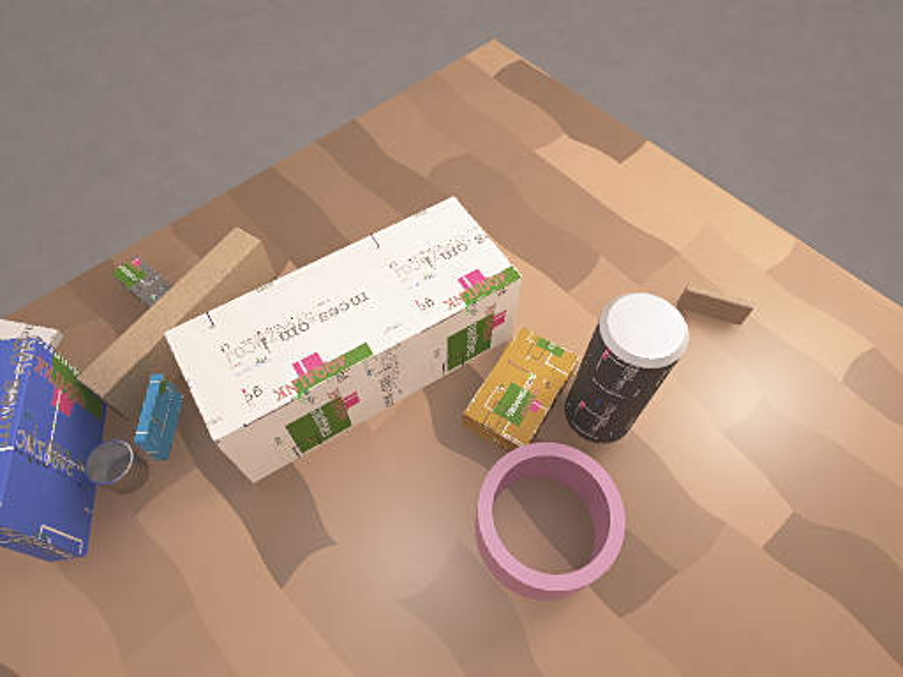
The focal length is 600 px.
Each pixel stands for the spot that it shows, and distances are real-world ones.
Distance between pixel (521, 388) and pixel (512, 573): 13.9 cm
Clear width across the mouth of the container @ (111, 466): 3.0 cm
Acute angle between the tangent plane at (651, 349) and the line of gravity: 88°
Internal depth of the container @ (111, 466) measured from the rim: 2.5 cm
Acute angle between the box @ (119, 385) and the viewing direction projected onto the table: 32°
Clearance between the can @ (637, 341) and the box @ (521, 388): 0.5 cm
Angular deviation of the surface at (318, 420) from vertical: 0°
